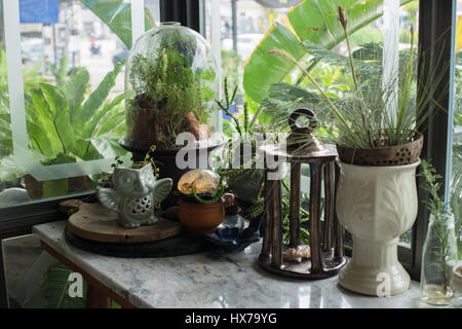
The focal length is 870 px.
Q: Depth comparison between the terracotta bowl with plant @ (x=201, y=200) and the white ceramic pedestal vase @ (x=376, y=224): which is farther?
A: terracotta bowl with plant
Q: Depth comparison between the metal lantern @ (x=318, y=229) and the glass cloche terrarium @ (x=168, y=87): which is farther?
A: glass cloche terrarium
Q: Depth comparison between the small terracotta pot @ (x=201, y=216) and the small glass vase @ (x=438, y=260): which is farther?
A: small terracotta pot
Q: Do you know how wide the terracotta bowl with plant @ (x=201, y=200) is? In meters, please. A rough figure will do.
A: 0.1
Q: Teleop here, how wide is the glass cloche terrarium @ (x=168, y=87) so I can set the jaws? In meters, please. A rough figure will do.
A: 0.2
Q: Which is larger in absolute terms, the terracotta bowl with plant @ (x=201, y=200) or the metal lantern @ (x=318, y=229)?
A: metal lantern
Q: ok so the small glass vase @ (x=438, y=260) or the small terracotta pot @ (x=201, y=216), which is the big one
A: small glass vase
